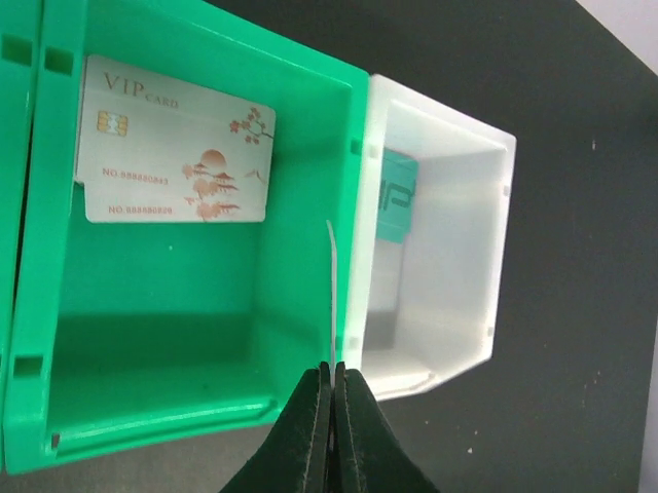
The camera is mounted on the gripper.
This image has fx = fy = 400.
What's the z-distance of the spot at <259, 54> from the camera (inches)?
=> roughly 6.1 inches
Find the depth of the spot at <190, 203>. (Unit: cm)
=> roughly 19.7 centimeters
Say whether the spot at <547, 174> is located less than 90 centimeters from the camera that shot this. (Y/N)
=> Y
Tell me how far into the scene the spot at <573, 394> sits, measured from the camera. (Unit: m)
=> roughly 0.505 meters
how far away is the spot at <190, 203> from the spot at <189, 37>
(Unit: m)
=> roughly 0.076 meters
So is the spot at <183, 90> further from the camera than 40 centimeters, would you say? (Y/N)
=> N
